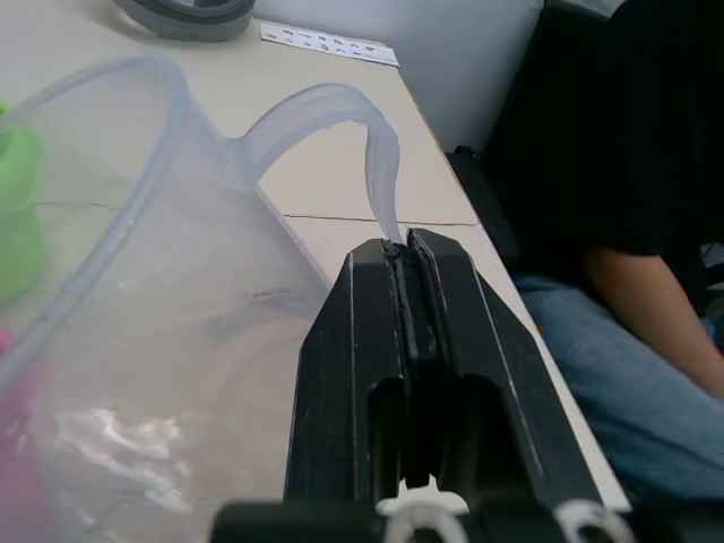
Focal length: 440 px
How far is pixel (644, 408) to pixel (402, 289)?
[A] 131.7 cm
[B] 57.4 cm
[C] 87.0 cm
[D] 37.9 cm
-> B
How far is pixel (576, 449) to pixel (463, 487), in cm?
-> 1.6 cm
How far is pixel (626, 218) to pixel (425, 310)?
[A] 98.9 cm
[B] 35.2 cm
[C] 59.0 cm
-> C
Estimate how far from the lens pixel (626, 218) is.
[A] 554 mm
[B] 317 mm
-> A
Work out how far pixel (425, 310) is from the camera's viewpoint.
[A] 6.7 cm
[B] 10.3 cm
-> A
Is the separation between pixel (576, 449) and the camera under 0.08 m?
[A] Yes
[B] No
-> A
